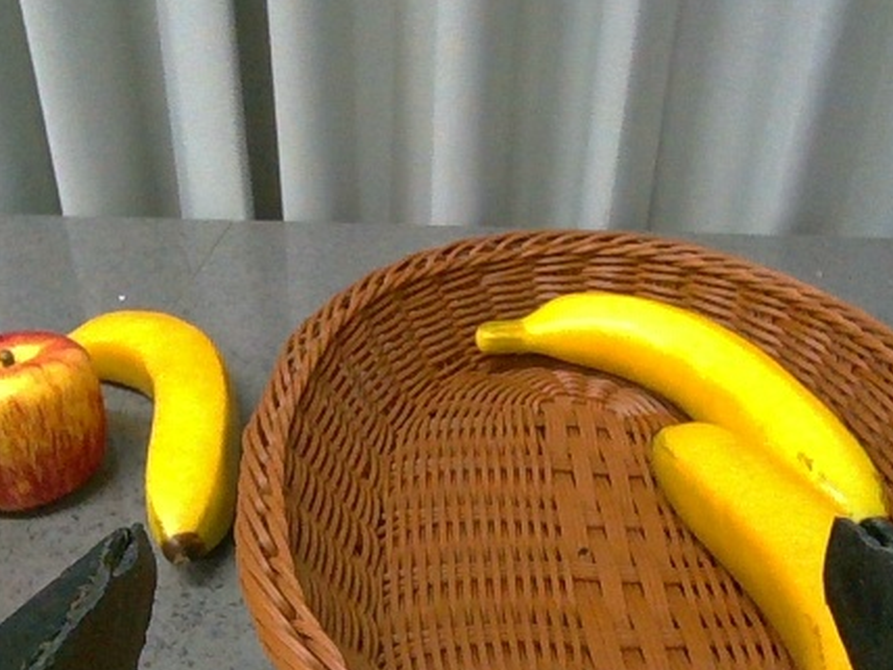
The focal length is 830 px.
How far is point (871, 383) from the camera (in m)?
0.335
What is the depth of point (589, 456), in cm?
36.1
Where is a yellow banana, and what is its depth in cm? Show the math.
Position in the image: (668, 347)
Opposite edges: (539, 309), (866, 456)
Size in the image = sqrt((866 - 539)**2 + (456 - 309)**2) = 359 px
True size ~ 15.8 cm
Distance = focal length * true size / size in the image = 830 * 15.8 / 359 = 36.5 cm
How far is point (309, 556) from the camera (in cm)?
26.3
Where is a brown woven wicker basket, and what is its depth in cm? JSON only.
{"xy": [487, 606], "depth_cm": 28.9}
